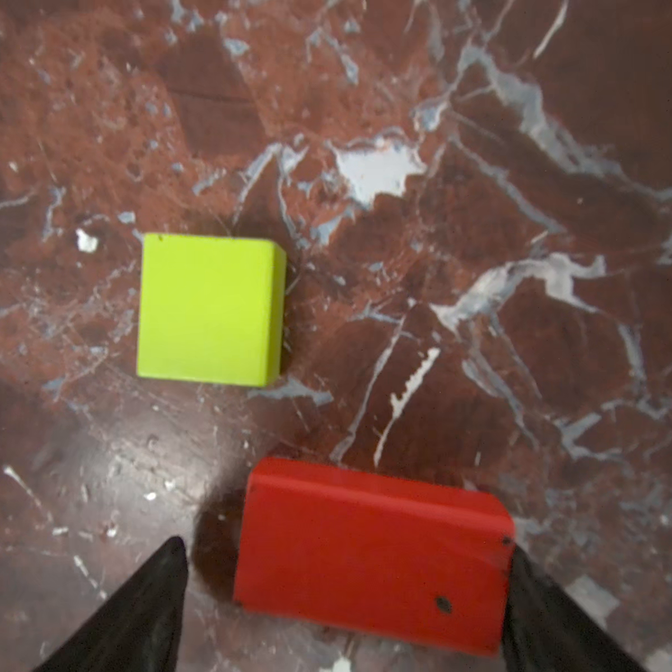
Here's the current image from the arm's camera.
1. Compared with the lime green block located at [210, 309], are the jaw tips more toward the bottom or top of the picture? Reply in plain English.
The jaw tips are closer to the bottom edge than the lime green block located at [210, 309].
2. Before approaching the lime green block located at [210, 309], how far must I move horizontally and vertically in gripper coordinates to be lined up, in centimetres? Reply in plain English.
The alignment correction needed for the lime green block located at [210, 309] in gripper coordinates is 2.6 centimetres left and 5.5 centimetres up.
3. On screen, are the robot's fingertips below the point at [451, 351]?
Yes.
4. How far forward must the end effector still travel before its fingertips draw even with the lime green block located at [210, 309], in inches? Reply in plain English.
Along the tool axis, the lime green block located at [210, 309] sits beyond the tool tip by 0.7 inches.
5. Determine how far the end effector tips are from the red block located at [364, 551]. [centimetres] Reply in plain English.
Right now, the red block located at [364, 551] is 1.4 centimetres from the gripper tips.
